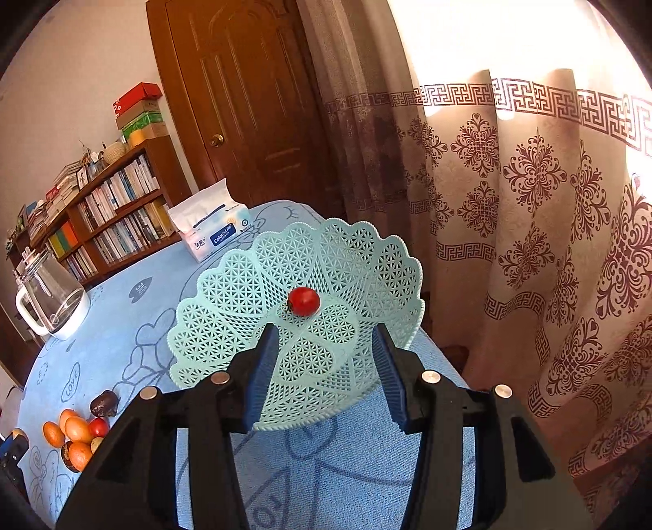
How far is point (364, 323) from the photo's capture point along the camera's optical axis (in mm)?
214

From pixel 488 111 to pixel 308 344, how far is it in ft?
1.826

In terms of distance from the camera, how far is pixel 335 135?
3.003 feet

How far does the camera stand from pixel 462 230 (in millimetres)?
560

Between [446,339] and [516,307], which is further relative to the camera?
[446,339]

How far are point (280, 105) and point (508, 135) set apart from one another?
1131 mm

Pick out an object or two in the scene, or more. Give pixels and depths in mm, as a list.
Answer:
- light blue lattice basket [228, 302]: 250 mm

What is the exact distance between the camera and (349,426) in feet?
0.478

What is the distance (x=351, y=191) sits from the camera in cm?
100.3

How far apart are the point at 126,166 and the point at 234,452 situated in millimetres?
1425

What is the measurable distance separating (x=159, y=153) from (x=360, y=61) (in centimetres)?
99.6

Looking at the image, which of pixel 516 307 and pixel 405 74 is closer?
pixel 516 307

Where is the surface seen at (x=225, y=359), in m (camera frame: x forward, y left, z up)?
(0.202, 0.087, -0.083)

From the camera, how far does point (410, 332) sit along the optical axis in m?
0.137

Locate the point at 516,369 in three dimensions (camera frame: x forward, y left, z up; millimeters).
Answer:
(450, -486, -258)

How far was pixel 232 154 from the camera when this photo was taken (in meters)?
1.169

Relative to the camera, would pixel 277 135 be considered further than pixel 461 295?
Yes

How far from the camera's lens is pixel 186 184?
118.2 cm
